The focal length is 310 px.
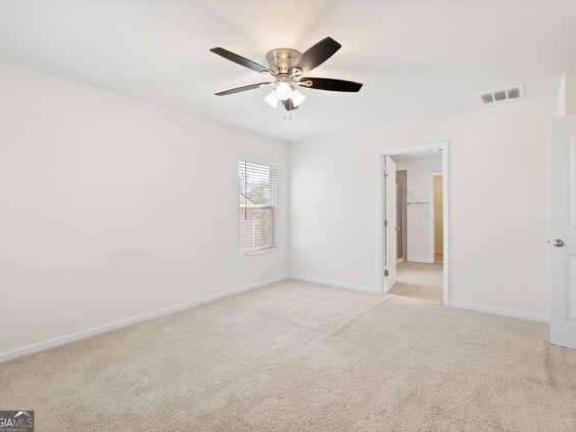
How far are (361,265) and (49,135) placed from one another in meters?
4.13

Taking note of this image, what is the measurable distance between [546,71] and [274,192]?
3.75m

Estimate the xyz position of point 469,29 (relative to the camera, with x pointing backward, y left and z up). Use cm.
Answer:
(-213, -125, 128)

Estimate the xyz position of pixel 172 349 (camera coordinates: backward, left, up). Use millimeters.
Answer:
(-2820, 1034, -1199)

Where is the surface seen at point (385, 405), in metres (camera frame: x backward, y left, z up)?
(-1.96, -0.61, -1.19)

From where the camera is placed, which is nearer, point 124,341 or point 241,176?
point 124,341

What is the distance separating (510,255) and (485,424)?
249 cm

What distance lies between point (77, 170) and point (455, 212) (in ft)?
14.1

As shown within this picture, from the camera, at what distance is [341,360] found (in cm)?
255

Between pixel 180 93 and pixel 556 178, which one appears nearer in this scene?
pixel 556 178

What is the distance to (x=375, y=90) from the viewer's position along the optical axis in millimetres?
3213

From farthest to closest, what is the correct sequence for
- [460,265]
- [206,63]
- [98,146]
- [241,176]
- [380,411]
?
[241,176] > [460,265] > [98,146] > [206,63] > [380,411]

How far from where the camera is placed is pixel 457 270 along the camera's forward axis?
13.0 ft

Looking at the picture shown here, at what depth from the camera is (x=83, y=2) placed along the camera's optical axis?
1.89m

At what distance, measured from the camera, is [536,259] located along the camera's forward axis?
347 cm

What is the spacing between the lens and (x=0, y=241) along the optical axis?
2.61 meters

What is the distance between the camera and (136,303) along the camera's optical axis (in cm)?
352

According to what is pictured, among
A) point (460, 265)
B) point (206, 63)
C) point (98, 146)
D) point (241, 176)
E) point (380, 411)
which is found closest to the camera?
point (380, 411)

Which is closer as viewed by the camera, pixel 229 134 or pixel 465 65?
pixel 465 65

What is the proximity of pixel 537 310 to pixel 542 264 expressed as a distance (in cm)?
52

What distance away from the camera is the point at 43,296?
9.31 feet

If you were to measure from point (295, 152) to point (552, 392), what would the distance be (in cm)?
450

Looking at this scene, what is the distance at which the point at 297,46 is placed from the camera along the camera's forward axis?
2353 mm
